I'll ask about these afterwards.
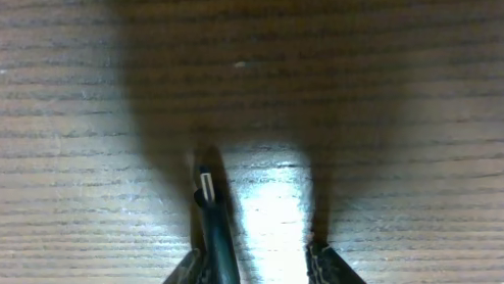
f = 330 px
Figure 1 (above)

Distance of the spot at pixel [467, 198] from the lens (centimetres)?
8.4 cm.

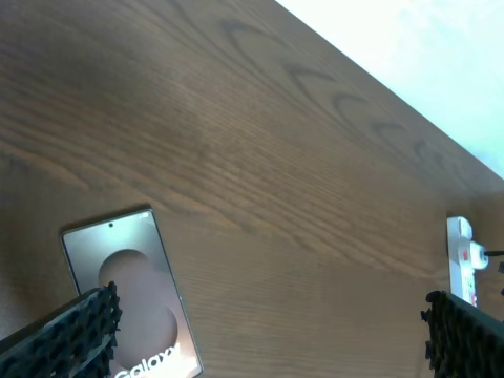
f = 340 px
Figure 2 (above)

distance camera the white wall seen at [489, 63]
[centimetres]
55.2 cm.

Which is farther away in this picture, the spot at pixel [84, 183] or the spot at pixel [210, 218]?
The spot at pixel [210, 218].

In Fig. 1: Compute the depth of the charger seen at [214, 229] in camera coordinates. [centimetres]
8.5 cm.

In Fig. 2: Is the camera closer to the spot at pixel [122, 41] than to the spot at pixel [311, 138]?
Yes.

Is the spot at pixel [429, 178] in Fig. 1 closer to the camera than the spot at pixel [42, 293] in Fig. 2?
Yes.

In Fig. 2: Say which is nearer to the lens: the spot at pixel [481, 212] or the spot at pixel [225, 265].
The spot at pixel [225, 265].

